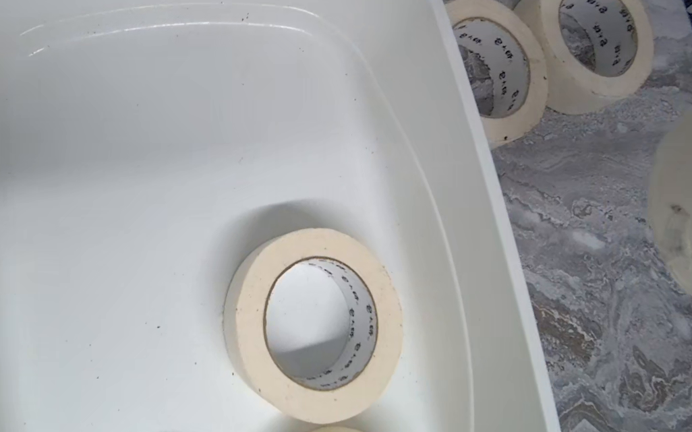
From the look of it, the spot at pixel [525, 146] is 446 mm from the camera.
Between the spot at pixel [272, 36] and the spot at pixel [133, 195], the one closer to the camera is the spot at pixel [133, 195].
From the look of it, the spot at pixel [444, 328] is 347 mm from the camera.
In this image, the depth of the spot at pixel [23, 123] is roughly 264 mm.
